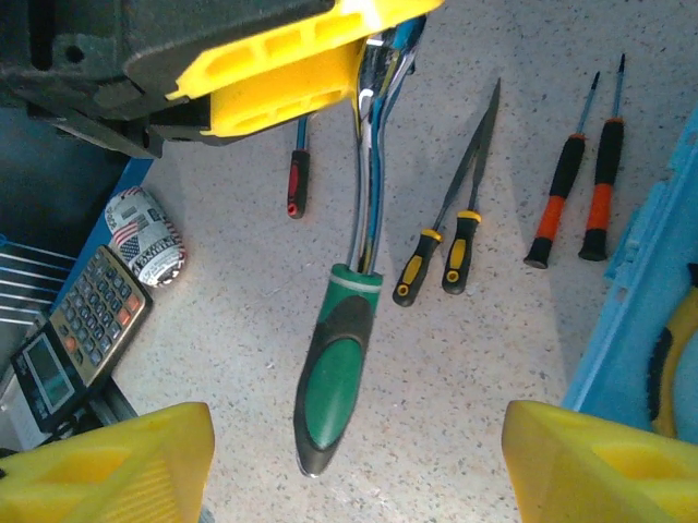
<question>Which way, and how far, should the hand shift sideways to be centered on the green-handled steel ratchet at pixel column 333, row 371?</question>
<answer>left: 0.6 cm</answer>
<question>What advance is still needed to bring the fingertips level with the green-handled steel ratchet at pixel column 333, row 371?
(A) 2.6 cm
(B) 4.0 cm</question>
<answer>A</answer>
